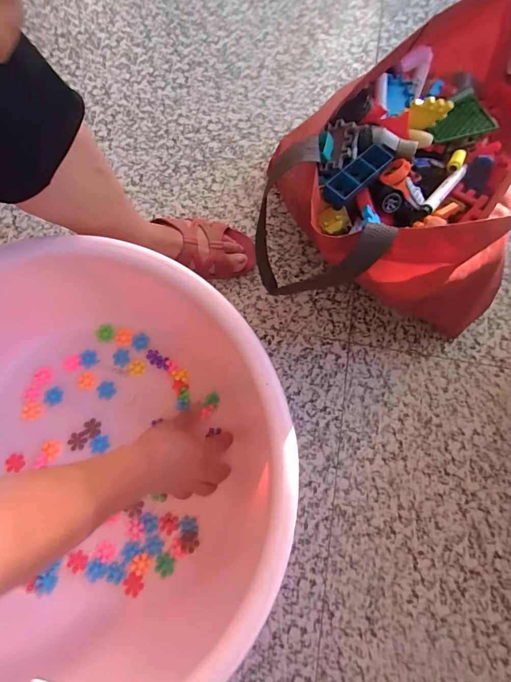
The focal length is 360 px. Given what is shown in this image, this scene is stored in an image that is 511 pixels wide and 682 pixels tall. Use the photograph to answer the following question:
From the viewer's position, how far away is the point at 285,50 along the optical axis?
0.68 metres

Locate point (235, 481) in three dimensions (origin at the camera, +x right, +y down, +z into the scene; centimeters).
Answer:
(-3.2, 19.4, 51.4)

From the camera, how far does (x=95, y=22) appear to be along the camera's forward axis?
2.206 feet

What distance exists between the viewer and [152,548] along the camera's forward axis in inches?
18.65

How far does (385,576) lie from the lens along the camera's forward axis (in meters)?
0.51

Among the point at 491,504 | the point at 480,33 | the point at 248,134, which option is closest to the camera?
the point at 480,33

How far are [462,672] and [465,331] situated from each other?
0.44m

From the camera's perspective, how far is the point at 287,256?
59.0 cm

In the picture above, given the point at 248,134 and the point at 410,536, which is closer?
the point at 410,536

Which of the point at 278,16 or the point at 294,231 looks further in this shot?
the point at 278,16

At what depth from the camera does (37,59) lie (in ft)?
0.94

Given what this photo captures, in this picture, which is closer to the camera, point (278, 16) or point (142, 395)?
point (142, 395)

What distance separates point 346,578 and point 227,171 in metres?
0.64

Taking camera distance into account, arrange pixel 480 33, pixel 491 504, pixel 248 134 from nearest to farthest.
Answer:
pixel 480 33, pixel 491 504, pixel 248 134

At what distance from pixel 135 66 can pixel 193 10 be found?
6.83 inches

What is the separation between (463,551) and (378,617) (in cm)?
14.1

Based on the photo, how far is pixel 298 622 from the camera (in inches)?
19.07

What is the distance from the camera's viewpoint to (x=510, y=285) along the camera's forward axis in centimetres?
60.7

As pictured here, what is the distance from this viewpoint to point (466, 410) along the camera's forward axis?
560 mm

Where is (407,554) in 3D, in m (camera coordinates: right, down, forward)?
(0.196, 0.281, 0.512)

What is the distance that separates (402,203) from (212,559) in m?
0.48

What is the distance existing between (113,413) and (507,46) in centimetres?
67.8

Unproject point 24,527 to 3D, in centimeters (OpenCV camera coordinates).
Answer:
(-16.6, 13.2, 25.1)
